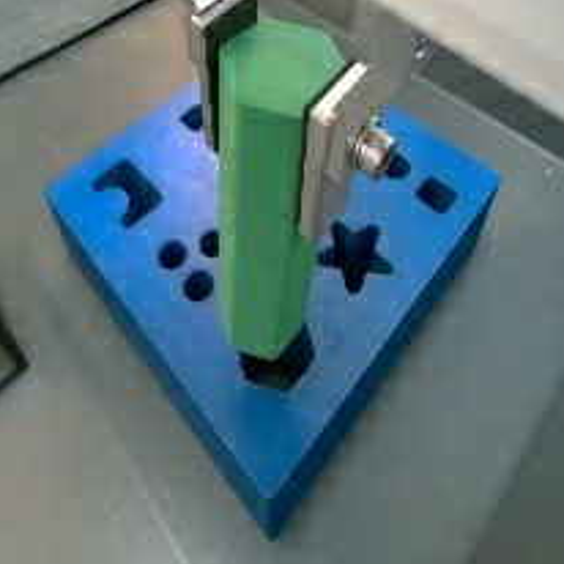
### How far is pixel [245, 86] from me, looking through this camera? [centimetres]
about 12.2 cm

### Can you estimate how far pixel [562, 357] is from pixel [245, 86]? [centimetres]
about 27.2 cm

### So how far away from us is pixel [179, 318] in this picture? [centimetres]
about 24.1 cm

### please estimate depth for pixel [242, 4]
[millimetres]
about 131 mm

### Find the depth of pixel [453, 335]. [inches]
about 11.9 in

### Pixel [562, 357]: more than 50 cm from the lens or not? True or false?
false

